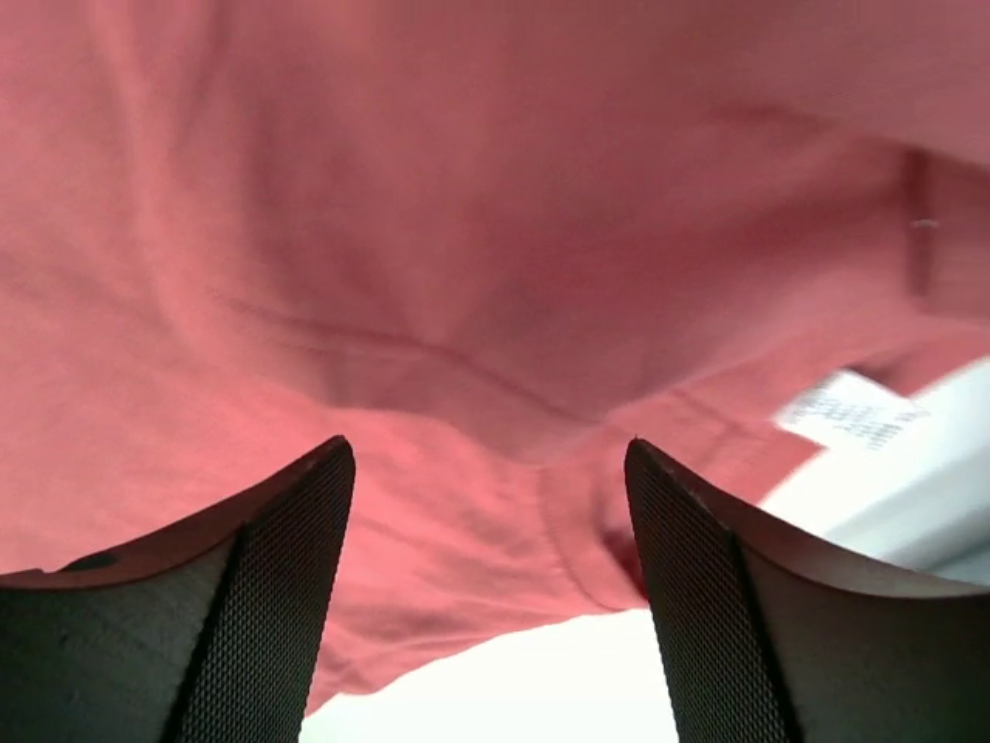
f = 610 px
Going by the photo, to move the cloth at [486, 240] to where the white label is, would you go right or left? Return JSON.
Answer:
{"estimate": "right"}
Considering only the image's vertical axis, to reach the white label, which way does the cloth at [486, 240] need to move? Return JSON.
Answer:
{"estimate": "down"}
